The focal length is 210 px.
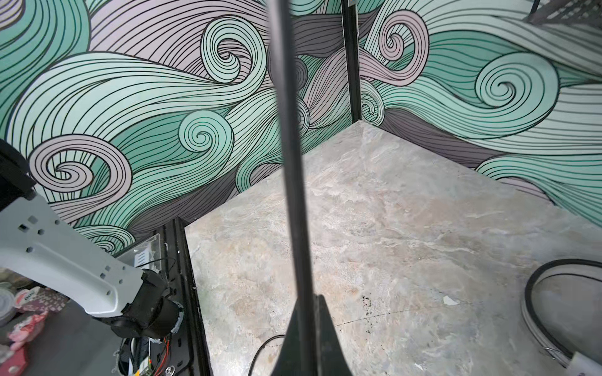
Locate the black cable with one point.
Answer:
(529, 289)

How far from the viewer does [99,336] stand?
466 millimetres

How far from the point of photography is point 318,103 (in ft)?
2.495

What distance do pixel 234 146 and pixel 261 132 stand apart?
0.098 meters

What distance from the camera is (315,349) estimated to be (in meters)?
0.068

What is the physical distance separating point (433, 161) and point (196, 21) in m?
0.683

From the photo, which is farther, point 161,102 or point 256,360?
point 161,102

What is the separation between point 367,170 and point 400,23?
0.370m

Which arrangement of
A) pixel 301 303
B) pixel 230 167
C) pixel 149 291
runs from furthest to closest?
pixel 230 167 > pixel 149 291 > pixel 301 303

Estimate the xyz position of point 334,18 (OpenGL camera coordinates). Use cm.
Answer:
(7.7, 47.8, -64.9)

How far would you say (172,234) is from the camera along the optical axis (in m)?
0.626

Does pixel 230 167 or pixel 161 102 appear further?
pixel 230 167

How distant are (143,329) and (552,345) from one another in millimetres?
616

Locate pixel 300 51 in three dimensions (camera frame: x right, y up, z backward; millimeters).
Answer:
(-27, 379, -640)

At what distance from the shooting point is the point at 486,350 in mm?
315

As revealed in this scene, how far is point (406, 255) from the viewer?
437 mm

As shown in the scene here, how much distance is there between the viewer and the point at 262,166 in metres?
0.758

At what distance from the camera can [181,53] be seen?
1.637 ft
